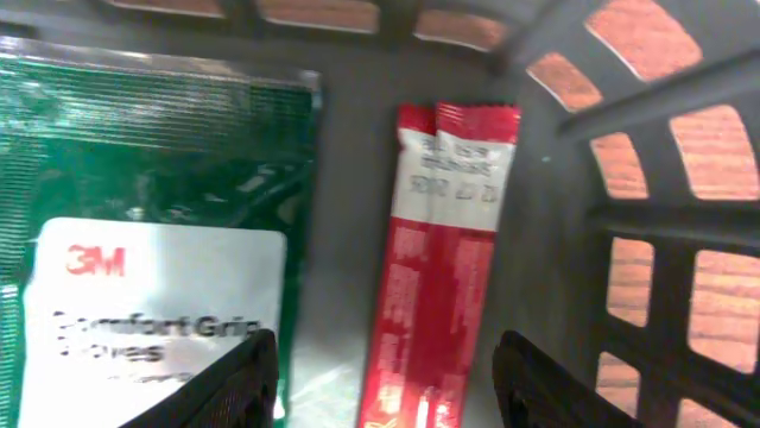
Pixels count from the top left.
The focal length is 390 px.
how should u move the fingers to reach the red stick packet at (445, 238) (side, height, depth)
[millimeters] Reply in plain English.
The TCP reaches the red stick packet at (445, 238) after a tool-frame translation of 19 millimetres to the right, 17 millimetres up and 26 millimetres forward.
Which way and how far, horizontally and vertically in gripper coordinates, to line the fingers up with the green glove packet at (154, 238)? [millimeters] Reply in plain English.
In the end effector's frame, pointing the fingers straight at the green glove packet at (154, 238) calls for a shift of 60 millimetres to the left and 21 millimetres up.
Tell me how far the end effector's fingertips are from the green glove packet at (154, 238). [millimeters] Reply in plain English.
Distance from the claw tips to the green glove packet at (154, 238) is estimated at 66 millimetres.
